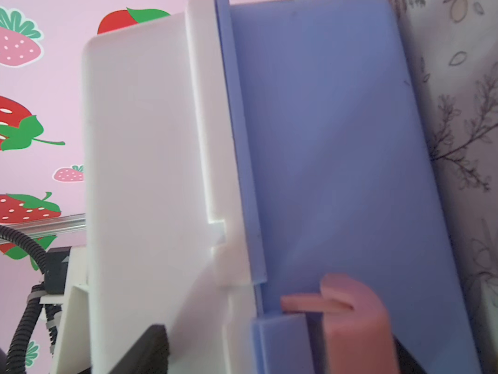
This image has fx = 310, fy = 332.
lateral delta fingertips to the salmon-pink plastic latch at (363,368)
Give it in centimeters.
2.0 cm right

